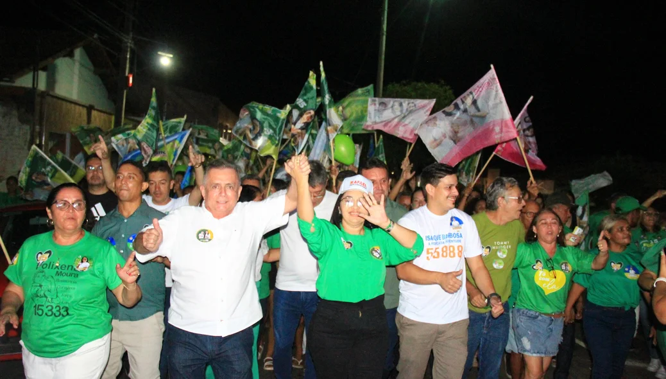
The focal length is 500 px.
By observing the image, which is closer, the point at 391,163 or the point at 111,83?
the point at 391,163

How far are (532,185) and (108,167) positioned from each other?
5.12 metres

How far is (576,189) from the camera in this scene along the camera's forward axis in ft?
31.2

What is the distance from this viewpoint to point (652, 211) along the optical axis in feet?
26.0

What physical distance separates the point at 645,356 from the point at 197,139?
10031mm

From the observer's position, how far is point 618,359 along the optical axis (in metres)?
5.23

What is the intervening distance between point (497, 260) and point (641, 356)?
13.9 feet

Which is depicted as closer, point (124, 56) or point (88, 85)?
point (124, 56)

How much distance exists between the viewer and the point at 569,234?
5324mm

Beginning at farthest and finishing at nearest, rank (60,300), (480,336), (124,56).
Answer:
(124,56), (480,336), (60,300)

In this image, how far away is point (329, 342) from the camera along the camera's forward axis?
11.8 ft

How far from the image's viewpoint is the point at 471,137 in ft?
23.4

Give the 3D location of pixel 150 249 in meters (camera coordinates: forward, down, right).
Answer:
(3.48, 0.42, -1.27)

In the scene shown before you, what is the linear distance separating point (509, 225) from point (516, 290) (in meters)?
0.81

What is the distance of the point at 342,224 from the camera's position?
3.86 metres

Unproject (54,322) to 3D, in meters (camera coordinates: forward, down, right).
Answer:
(3.55, 0.94, -1.97)

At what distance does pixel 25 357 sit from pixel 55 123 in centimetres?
1884

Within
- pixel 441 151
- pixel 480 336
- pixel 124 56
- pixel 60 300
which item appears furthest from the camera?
pixel 124 56

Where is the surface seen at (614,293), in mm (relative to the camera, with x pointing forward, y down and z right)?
(5297, 1097, 2985)

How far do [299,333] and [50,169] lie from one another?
154 inches

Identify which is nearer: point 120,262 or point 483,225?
point 120,262

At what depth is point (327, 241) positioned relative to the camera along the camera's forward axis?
3648 mm

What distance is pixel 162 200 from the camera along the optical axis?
19.1 ft
